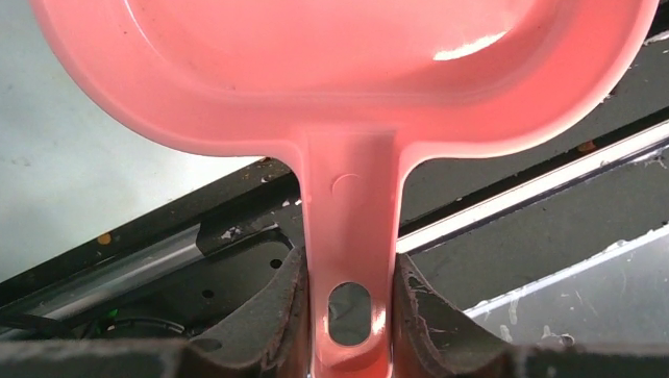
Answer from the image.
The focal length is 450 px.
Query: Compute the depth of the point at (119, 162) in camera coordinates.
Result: Its depth is about 21.1 centimeters.
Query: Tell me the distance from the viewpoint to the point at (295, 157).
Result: About 11.3 centimeters from the camera.
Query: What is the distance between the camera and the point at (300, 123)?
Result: 11.7 centimeters.
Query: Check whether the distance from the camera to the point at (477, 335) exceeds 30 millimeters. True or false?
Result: True.
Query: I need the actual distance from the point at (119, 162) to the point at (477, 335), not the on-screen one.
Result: Looks like 18.5 centimeters.
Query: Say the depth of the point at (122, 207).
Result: About 22.1 centimeters.
